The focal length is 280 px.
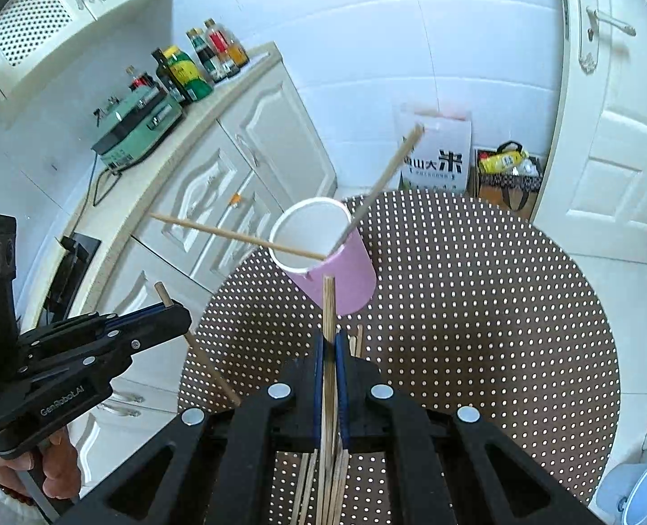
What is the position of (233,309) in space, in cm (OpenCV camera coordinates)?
(-12.4, 6.4, 36.5)

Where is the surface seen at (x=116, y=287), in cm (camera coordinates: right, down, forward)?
(-46.7, 5.4, 49.8)

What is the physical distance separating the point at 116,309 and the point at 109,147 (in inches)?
19.93

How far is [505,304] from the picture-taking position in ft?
0.793

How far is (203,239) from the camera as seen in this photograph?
0.717m

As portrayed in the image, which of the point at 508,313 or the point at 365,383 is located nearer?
the point at 365,383

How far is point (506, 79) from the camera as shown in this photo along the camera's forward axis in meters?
0.573

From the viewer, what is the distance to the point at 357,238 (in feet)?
0.771

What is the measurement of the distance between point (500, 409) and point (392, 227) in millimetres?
246

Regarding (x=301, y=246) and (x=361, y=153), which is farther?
(x=361, y=153)

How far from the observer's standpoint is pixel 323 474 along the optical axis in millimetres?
210

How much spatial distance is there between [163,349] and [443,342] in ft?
2.246

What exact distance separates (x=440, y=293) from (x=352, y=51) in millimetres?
853

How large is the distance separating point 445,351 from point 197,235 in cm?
66.4

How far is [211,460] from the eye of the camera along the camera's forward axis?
0.055 m

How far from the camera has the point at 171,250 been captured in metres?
0.628

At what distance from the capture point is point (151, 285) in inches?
23.09

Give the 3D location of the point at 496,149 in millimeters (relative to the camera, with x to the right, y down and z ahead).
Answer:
(639, -426, 826)

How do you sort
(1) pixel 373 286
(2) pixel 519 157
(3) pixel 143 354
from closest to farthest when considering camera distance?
1. (1) pixel 373 286
2. (3) pixel 143 354
3. (2) pixel 519 157

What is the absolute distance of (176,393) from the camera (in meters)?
0.666

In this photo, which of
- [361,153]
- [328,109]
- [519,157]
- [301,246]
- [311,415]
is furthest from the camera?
[361,153]

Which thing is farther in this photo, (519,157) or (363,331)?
(519,157)

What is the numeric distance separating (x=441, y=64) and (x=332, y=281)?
88.8 cm
